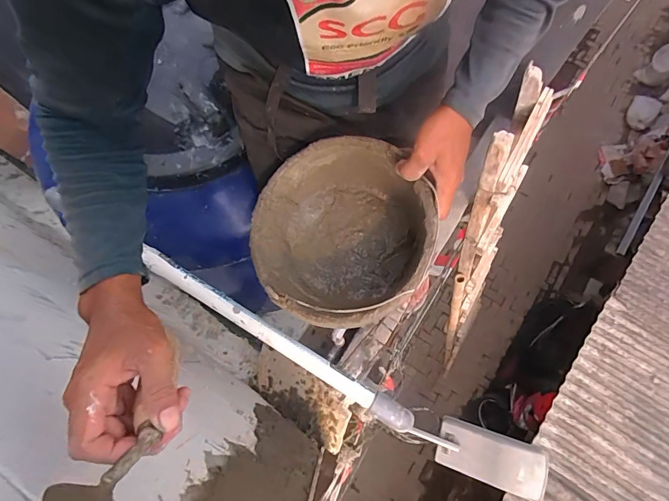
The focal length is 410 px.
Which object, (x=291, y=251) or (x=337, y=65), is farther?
(x=291, y=251)

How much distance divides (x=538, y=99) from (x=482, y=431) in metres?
1.026

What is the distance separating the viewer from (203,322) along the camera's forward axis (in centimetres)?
132.4

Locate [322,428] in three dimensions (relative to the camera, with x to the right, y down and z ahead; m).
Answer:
(-0.030, 0.466, 1.070)

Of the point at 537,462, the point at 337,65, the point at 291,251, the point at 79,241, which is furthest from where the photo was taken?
the point at 537,462

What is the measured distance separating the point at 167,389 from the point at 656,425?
2377 millimetres

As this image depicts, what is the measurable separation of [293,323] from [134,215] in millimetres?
1081

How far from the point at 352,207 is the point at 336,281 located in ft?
0.385

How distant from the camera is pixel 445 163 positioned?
1.498ft

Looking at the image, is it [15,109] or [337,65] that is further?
[15,109]

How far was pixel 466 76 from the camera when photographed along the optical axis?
1.444ft

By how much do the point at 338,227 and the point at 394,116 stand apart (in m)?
0.213

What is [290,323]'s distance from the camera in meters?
1.447

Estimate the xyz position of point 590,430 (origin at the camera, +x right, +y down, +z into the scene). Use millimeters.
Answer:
(1220, 861, 1915)

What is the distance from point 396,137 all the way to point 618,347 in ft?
6.419

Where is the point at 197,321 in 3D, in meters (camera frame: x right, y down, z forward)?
(-0.439, 0.227, 1.318)

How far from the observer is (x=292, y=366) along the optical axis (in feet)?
3.766

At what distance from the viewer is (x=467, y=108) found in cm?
44.3

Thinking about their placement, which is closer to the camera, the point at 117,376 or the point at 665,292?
the point at 117,376

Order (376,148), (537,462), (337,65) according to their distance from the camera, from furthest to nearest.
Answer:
(537,462) → (376,148) → (337,65)

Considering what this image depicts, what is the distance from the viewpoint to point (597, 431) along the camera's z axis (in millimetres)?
1914

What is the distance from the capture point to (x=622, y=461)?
1869mm

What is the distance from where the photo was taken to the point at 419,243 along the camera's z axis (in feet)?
1.835
